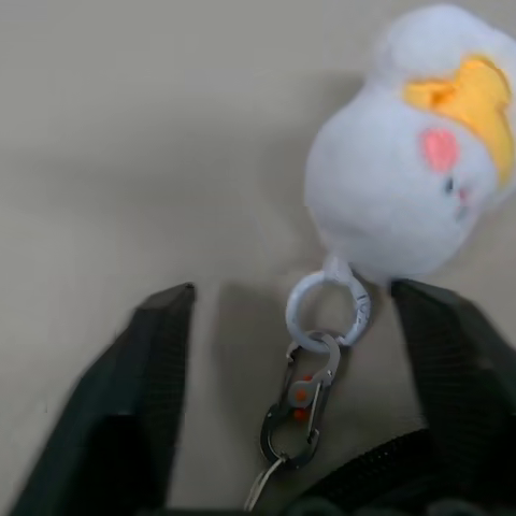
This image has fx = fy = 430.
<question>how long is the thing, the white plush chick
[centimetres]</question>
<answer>6.9cm</answer>
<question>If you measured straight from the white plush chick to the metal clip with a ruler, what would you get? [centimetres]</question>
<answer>6.3cm</answer>
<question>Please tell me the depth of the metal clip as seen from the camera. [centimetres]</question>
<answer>10.3cm</answer>
